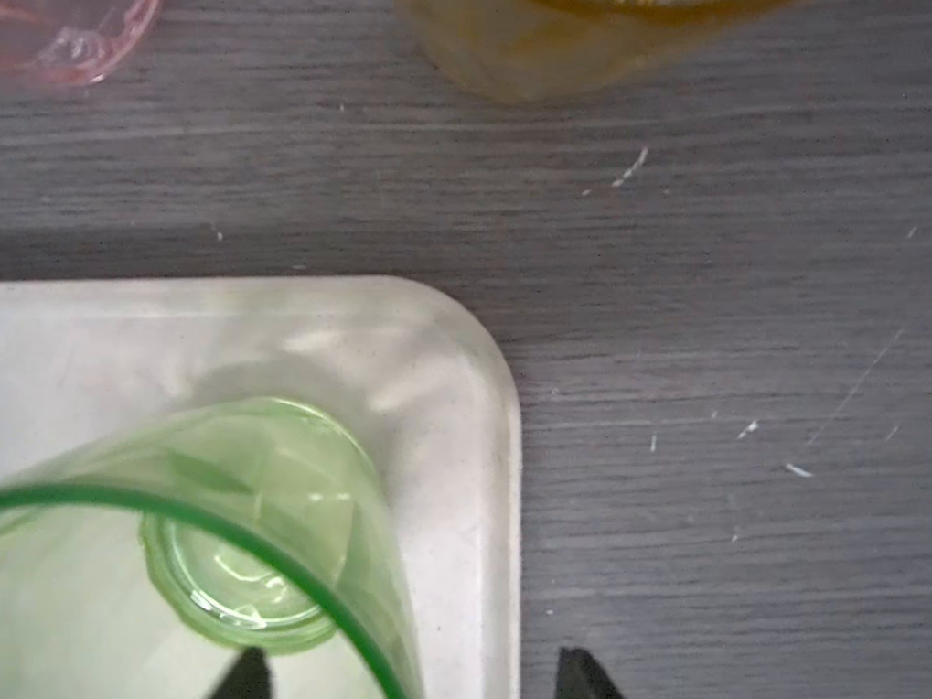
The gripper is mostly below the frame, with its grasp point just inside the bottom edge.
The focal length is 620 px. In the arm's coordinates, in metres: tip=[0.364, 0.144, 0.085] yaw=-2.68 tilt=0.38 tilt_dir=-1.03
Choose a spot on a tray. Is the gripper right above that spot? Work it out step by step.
Tray: at (30, 370)
Where the gripper would land: (442, 506)
Error right in the picture ≈ -0.107 m
Error up in the picture ≈ 0.033 m
Picture right, in the arm's axes = (cos(yaw), sin(yaw)) = (cos(-2.68), sin(-2.68)) = (-0.895, -0.445)
Picture up, in the arm's axes = (-sin(yaw), cos(yaw)) = (0.445, -0.895)
Move = error right × picture right + error up × picture up = -0.107 × (-0.895, -0.445) + 0.033 × (0.445, -0.895) = (0.110, 0.018) m
Goal = tip + move = (0.364, 0.144) + (0.110, 0.018) = (0.474, 0.162) m
Distance to move = √(0.110² + 0.018²) = 0.111 m
Lined up (within 0.02 m)? 0.111 ≥ 0.02, so no
